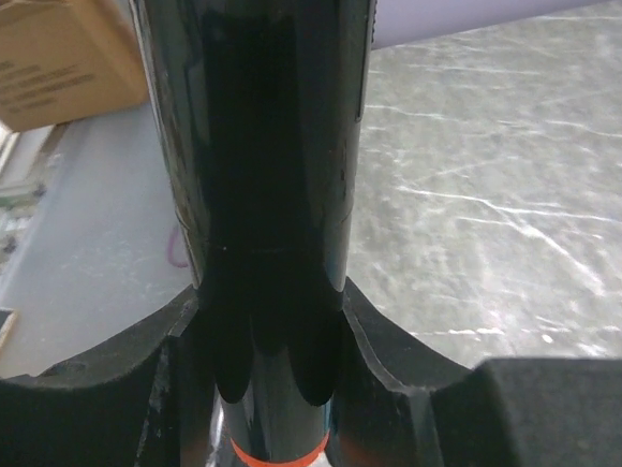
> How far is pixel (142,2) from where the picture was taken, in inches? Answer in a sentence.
It's about 2.6 inches away.
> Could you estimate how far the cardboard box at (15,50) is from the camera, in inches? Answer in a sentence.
It's roughly 31.2 inches from the lens.
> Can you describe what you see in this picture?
A glossy dark cylindrical object with an orange-red ring near its lower end is between my black gripper fingers, with a grey marble-patterned surface and a brown cardboard box in the background.
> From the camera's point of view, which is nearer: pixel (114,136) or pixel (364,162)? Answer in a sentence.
The nearer one is pixel (364,162).
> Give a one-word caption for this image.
Grasping
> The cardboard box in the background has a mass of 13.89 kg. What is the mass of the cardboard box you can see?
The cardboard box has a mass of 13.89 kg.
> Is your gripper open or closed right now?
Closed around a dark object
